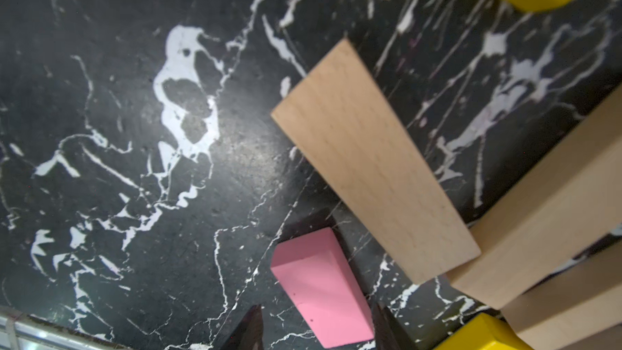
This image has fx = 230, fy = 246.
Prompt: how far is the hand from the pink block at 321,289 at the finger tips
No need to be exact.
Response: 1 centimetre

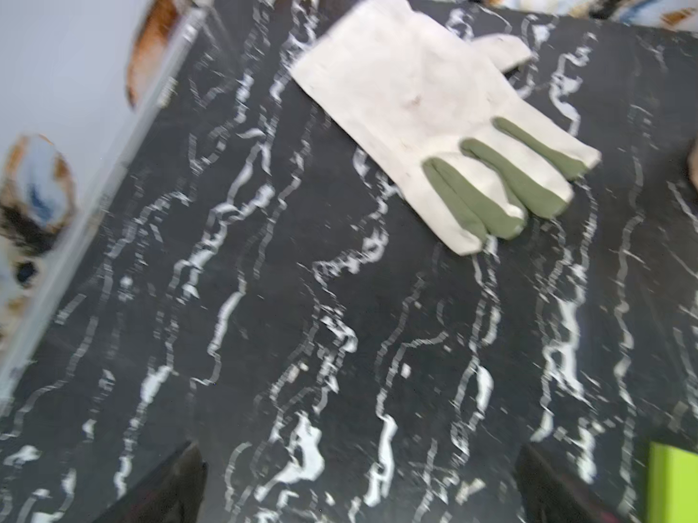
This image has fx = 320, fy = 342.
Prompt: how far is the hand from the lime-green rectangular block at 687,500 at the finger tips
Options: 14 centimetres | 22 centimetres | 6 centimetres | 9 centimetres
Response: 22 centimetres

